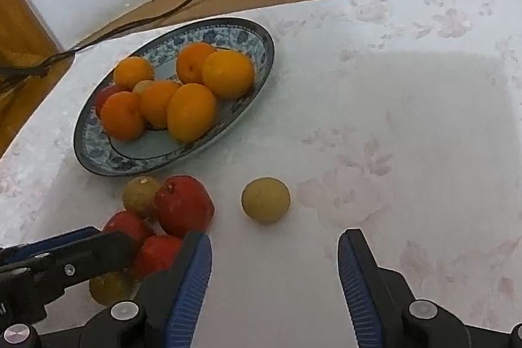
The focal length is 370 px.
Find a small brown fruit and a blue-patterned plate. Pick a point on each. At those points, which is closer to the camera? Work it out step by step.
Small brown fruit: at (264, 197), depth ≈ 18.3 cm
Blue-patterned plate: at (105, 156), depth ≈ 26.0 cm
Depths: 18.3 < 26.0
Closer: small brown fruit
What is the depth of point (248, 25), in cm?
29.9
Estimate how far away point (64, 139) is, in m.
0.312
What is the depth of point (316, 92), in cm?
24.6
